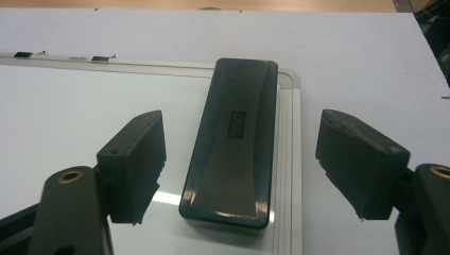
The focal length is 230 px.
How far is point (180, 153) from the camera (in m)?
0.182
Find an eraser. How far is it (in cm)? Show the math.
Location: (237, 141)
Opposite edges: (196, 136), (273, 146)
Span in the image = sqrt((273 - 196)**2 + (146 - 136)**2) = 78 px
Physical span ~ 5.0 cm
Depth = focal length * physical span / span in the image = 230 * 5.0 / 78 = 14.7 cm
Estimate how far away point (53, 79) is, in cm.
23.6
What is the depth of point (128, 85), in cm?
22.4
